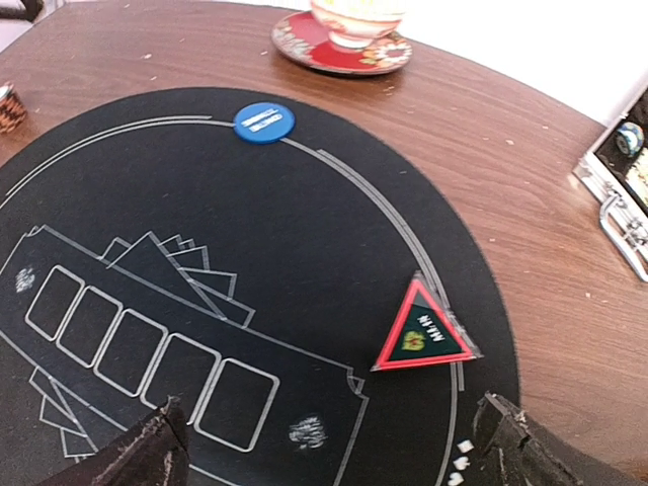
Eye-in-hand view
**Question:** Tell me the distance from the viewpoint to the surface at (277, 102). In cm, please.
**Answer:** 28.9 cm.

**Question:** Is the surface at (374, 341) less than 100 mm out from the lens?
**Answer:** Nope.

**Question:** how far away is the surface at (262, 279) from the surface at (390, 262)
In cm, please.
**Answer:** 8.3 cm.

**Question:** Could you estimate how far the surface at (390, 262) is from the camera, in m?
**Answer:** 0.224 m.

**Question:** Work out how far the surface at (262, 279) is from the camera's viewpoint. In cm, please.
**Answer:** 20.7 cm.

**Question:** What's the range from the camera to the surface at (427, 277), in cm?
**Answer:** 22.1 cm.

